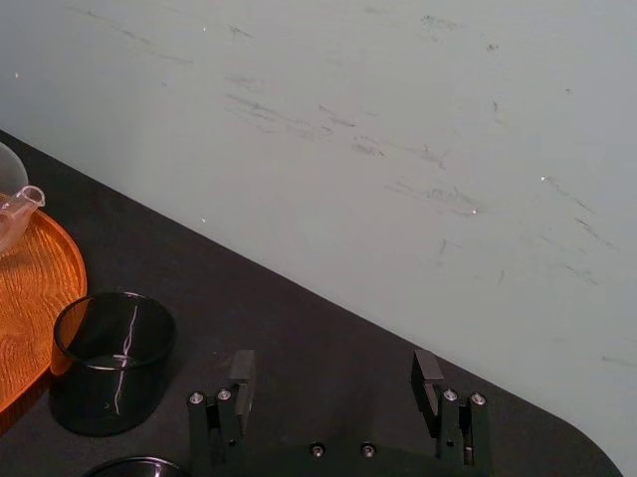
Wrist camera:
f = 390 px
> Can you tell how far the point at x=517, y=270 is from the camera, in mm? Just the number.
378
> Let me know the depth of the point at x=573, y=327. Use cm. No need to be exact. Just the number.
38
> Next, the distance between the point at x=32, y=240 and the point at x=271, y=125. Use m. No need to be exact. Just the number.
0.24
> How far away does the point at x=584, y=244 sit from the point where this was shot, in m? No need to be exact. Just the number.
0.35
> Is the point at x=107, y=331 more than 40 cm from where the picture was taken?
no
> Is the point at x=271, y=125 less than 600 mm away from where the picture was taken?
yes
